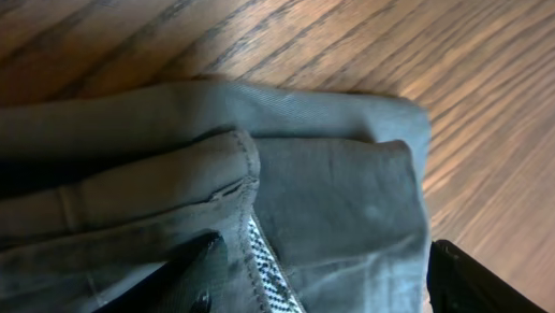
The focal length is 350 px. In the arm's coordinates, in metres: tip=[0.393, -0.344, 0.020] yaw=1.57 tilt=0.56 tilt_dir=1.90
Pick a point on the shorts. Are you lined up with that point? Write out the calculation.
Shorts: pixel (339, 193)
Going straight down, the gripper lands at: (296, 221)
Offset right in the image ≈ 0.016 m
Offset up in the image ≈ 0.007 m
Image right, in the arm's axes = (cos(yaw), sin(yaw)) = (cos(1.57), sin(1.57)) = (0.001, 1.000)
Image up, in the arm's axes = (-sin(yaw), cos(yaw)) = (-1.000, 0.001)
Move = offset right × image right + offset up × image up = 0.016 × (0.001, 1.000) + 0.007 × (-1.000, 0.001) = (-0.007, 0.016) m
New position = tip + move = (0.393, -0.344) + (-0.007, 0.016) = (0.386, -0.328) m
Distance to move = √((-0.007)² + 0.016²) = 0.017 m
Lined up (within 0.02 m)? 0.017 < 0.02, so yes
